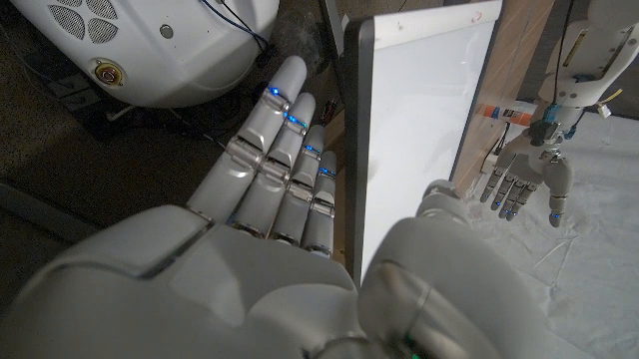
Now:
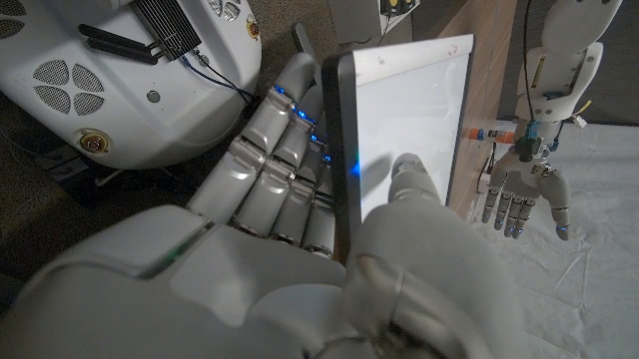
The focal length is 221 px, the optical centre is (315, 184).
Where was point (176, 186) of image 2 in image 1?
[185, 131]
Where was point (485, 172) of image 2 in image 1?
[493, 152]
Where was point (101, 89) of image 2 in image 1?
[114, 16]
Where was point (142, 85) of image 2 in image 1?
[155, 16]
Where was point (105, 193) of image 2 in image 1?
[116, 129]
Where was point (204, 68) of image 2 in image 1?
[219, 5]
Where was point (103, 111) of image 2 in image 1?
[117, 41]
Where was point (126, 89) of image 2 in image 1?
[139, 19]
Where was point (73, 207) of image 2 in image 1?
[86, 139]
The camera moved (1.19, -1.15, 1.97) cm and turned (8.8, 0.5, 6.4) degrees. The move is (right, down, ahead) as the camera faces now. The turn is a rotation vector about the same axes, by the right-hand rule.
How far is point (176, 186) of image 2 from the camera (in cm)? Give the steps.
Same point in image 1: (185, 131)
Lens distortion: small
Without the rotation = (185, 131) rotated by (-8.8, -0.5, -6.4) degrees = (182, 180)
Disparity in x = 182 - 176 = 6 px, too small to triangulate
Depth ~ 96.9 cm
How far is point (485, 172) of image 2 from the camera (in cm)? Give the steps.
Same point in image 1: (493, 152)
Lens distortion: small
Without the rotation = (493, 152) rotated by (-8.8, -0.5, -6.4) degrees = (484, 167)
Disparity in y = 167 - 172 = -5 px, too small to triangulate
Depth ~ 94.5 cm
